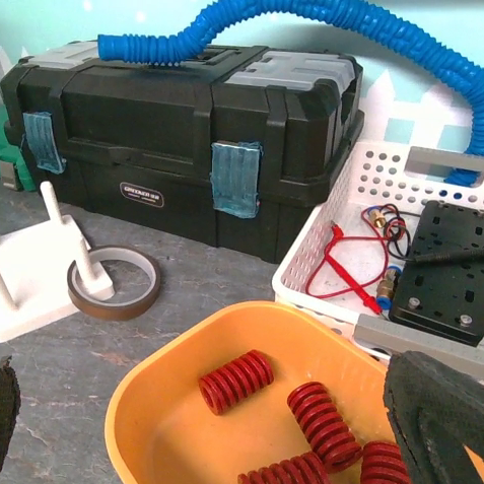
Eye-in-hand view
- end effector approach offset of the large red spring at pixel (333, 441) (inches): 3.8
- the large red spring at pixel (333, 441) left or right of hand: right
